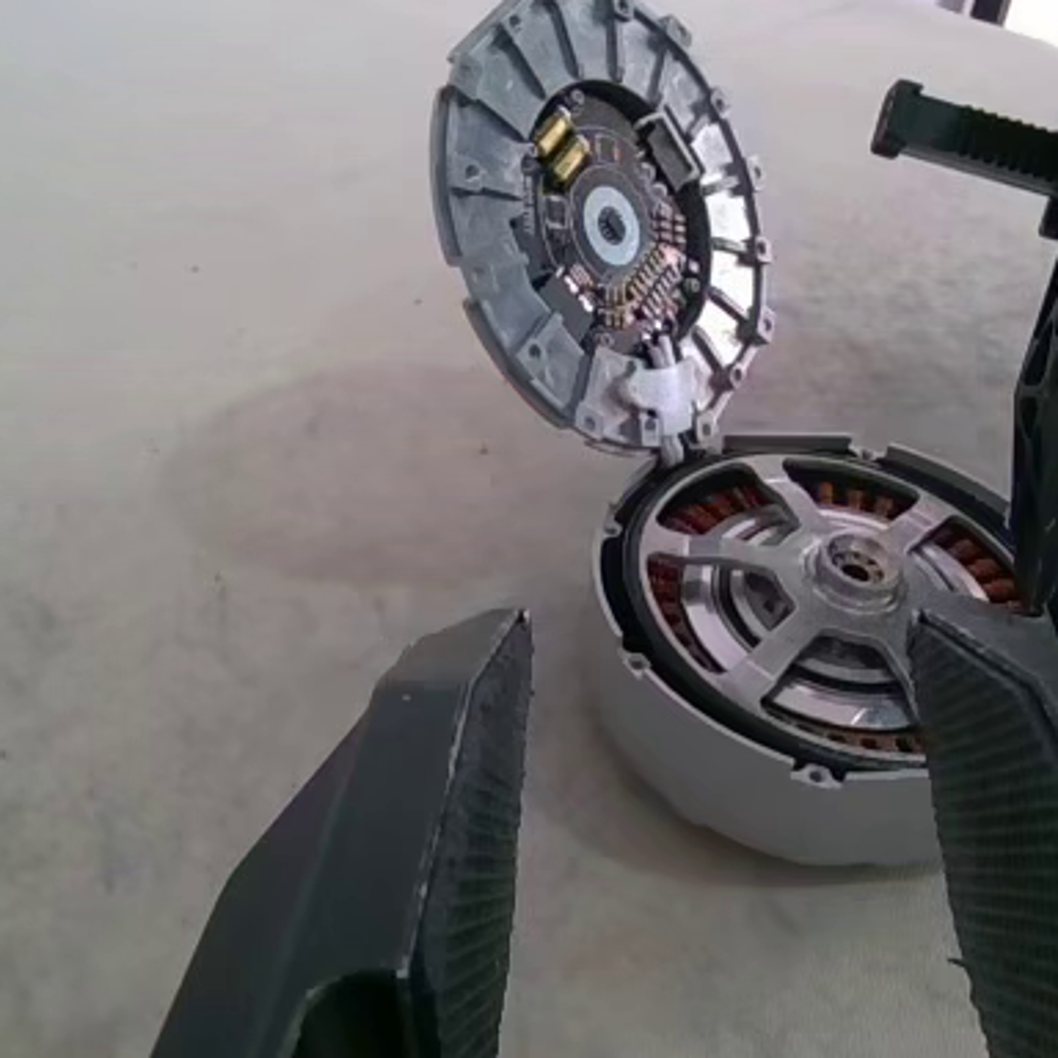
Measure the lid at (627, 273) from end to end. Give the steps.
True span ~ 8.3 cm
Endpoints: (503, 2), (705, 442)
Span in pixels = sqrt((705 - 503)**2 + (442 - 2)**2) = 484 px
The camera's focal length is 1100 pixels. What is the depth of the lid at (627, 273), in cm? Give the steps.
Depth = focal length * true span / span in pixels = 1100 * 8.3 / 484 = 18.9 cm
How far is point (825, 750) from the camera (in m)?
0.157
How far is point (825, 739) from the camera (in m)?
0.160
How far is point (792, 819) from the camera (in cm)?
16.0
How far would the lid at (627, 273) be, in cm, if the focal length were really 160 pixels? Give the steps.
Depth = focal length * true span / span in pixels = 160 * 8.3 / 484 = 2.7 cm
